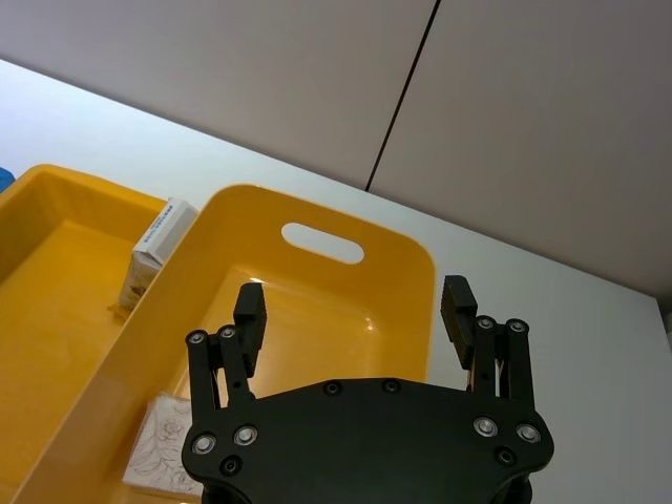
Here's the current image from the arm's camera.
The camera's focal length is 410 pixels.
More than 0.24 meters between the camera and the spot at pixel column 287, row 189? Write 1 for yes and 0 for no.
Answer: 1
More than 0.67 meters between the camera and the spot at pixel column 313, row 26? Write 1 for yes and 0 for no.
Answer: 0
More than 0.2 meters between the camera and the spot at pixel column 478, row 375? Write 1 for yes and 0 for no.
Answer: 0
